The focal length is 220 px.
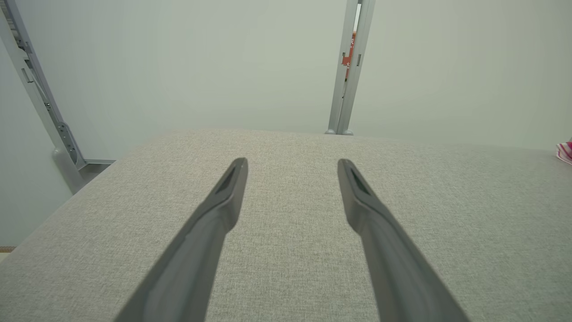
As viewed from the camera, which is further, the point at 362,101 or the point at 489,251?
the point at 362,101

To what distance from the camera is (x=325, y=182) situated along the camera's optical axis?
1.028 ft

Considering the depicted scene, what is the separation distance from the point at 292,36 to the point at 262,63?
12.2 centimetres

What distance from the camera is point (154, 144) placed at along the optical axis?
1.356 feet

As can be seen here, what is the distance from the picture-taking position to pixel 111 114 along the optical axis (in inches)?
29.78

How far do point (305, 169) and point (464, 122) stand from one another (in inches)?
30.57

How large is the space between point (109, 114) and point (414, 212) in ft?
3.127

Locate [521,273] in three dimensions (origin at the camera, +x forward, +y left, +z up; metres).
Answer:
(0.207, -0.240, -0.122)

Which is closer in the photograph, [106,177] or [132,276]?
[132,276]

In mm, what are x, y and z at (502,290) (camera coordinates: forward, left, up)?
(193, -205, -130)

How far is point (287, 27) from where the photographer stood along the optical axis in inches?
25.04

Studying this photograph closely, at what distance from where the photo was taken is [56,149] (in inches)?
22.92

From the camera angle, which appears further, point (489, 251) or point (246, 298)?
point (489, 251)

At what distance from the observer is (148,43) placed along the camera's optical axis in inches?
25.54

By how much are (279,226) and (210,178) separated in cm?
13.3

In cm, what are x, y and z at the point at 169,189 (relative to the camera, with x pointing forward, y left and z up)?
(29.4, 15.8, -4.8)

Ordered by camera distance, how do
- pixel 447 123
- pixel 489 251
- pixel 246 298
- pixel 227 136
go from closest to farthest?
pixel 246 298
pixel 489 251
pixel 227 136
pixel 447 123

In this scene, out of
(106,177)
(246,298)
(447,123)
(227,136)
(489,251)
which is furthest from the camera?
(447,123)

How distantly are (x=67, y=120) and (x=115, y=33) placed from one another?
1.314 ft

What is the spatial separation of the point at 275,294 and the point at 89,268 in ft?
0.592

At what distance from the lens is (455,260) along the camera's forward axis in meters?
0.219

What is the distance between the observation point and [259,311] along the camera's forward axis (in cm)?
17.7

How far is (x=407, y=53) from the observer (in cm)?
66.7
